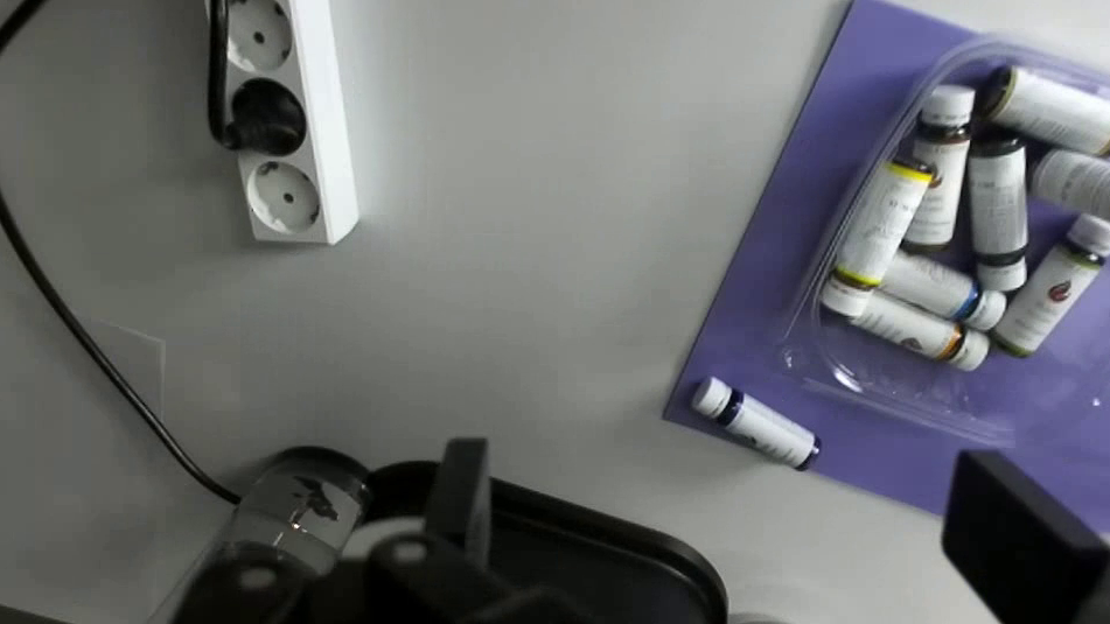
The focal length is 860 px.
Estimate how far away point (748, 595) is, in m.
0.588
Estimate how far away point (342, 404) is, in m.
0.570
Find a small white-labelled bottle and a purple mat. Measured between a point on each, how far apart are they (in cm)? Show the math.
Small white-labelled bottle: pixel (758, 427), depth ≈ 49.1 cm
Purple mat: pixel (744, 315), depth ≈ 48.3 cm
Gap in the image plane ≈ 6.4 cm
Depth gap = 49.1 - 48.3 = 0.8 cm
Distance = sqrt(gap in the image plane^2 + depth gap^2) = sqrt(6.4^2 + 0.8^2) = 6.4 cm
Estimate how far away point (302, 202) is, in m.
0.470
